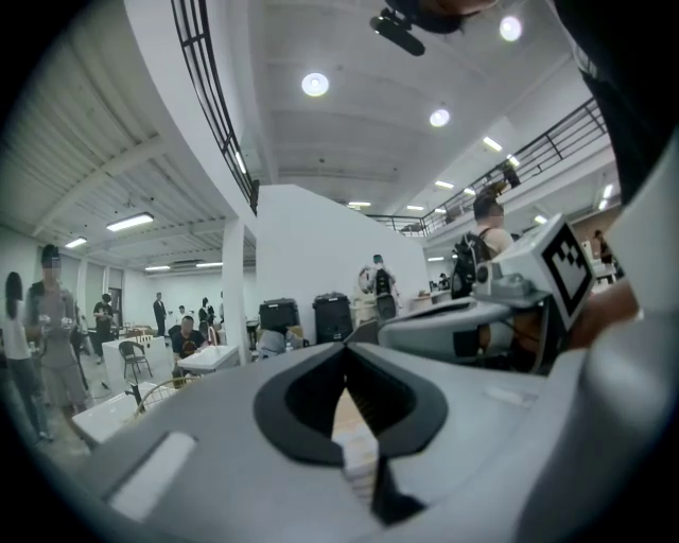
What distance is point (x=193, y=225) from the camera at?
7.5 feet
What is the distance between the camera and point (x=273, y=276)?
9.5 feet
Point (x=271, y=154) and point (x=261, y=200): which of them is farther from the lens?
Point (x=271, y=154)
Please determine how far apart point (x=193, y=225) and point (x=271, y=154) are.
11.5 feet
